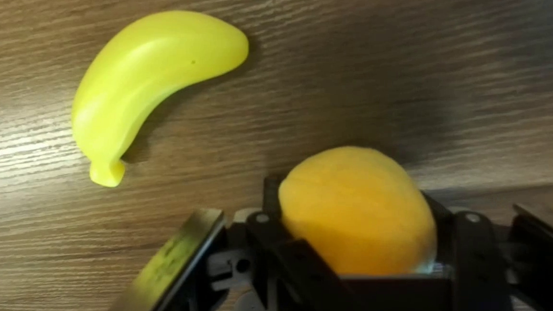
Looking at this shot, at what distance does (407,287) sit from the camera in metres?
0.09

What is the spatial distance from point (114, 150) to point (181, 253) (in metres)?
0.08

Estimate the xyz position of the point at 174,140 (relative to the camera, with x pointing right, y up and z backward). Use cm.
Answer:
(-5.2, 0.8, -18.0)

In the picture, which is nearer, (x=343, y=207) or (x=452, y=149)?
(x=343, y=207)

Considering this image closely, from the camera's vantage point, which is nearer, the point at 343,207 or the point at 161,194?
the point at 343,207

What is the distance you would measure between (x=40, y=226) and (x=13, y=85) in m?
0.09

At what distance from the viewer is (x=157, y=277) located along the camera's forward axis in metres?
0.10

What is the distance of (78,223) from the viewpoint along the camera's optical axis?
216 millimetres

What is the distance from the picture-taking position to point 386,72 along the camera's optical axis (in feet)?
0.49

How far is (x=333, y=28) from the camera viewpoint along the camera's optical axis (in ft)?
0.48

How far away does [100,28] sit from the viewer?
0.16 meters

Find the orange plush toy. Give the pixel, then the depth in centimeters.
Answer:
(355, 208), 12.7 centimeters

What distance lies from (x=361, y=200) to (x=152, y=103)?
0.309 feet

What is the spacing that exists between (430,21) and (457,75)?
0.084ft

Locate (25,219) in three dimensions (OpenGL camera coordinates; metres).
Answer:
(-0.157, -0.040, -0.220)

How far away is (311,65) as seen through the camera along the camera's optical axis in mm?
153

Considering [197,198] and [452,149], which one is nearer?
[452,149]

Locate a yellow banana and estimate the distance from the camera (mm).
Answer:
(152, 78), 138 mm

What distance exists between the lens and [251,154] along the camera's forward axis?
6.97 inches
